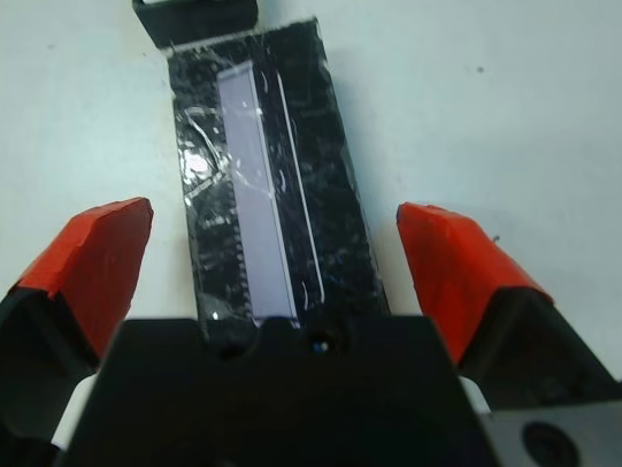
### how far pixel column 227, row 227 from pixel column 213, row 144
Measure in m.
0.030

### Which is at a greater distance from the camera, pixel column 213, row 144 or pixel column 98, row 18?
pixel column 98, row 18

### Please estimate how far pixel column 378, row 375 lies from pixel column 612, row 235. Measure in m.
0.129

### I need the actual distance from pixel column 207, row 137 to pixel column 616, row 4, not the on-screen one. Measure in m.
0.183

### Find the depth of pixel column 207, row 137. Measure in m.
0.116

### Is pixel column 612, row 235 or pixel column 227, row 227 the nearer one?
pixel column 227, row 227

